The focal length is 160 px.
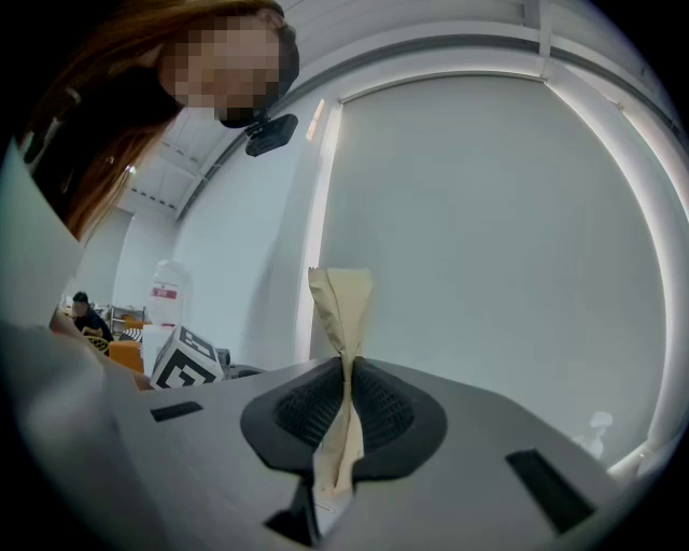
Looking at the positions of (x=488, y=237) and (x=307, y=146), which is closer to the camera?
(x=488, y=237)

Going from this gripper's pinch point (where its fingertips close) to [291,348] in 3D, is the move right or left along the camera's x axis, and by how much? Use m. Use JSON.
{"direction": "left", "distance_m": 0.173}

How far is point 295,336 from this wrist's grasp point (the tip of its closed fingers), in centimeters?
45.8

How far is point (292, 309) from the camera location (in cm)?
50.7

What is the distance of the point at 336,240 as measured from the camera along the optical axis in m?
0.581

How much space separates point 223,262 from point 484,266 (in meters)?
0.977

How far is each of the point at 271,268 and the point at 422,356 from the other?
47.4 centimetres

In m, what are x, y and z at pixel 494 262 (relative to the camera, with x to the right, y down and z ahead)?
(0.384, -0.038, 0.334)

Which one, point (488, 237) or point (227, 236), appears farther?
point (227, 236)

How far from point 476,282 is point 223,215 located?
1.247 m

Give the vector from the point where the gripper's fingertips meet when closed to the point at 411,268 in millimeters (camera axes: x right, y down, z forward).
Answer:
(190, -76, 328)

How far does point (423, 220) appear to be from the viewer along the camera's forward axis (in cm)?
45.0

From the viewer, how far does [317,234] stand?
0.623m

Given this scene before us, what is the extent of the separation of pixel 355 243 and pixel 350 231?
0.055 metres

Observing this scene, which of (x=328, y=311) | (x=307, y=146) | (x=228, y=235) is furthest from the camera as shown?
(x=228, y=235)

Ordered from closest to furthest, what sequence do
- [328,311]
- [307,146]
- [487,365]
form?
1. [328,311]
2. [487,365]
3. [307,146]

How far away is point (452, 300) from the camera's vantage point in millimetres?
366

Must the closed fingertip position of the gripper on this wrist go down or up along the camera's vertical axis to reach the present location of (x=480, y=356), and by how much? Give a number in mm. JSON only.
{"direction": "down", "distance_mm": 139}

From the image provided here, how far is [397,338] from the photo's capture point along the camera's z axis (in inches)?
15.93

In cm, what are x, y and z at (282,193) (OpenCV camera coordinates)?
(-22.7, -29.9, 52.1)

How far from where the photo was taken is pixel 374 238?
1.678 ft

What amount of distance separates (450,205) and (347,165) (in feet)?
1.633

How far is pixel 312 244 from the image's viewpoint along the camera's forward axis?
0.604 metres

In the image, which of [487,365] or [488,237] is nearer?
[487,365]

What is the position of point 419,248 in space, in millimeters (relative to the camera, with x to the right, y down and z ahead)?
(209, -82, 438)

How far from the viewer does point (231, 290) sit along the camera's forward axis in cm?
54.8

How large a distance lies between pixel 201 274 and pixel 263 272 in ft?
2.338
